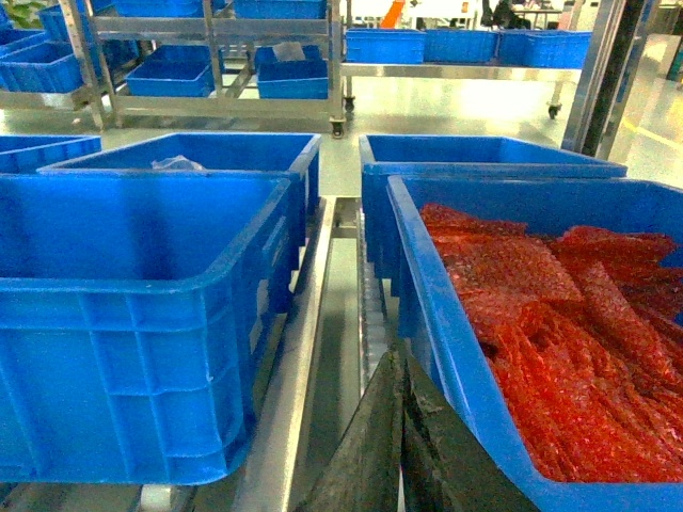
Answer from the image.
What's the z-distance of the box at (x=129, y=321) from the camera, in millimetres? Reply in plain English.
Seen from the camera, the box at (x=129, y=321) lies at a depth of 253 millimetres.

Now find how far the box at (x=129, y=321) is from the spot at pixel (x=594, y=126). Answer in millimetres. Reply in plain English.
The straight-line distance between the spot at pixel (x=594, y=126) and the box at (x=129, y=321) is 850 millimetres.

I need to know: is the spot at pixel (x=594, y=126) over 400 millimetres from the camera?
Yep

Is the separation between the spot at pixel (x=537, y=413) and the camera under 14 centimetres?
Nope

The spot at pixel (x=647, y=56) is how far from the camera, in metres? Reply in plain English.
The spot at pixel (x=647, y=56) has a depth from the camera of 0.737 metres.

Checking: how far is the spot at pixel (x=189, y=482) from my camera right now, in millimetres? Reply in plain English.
The spot at pixel (x=189, y=482) is at a depth of 301 millimetres.

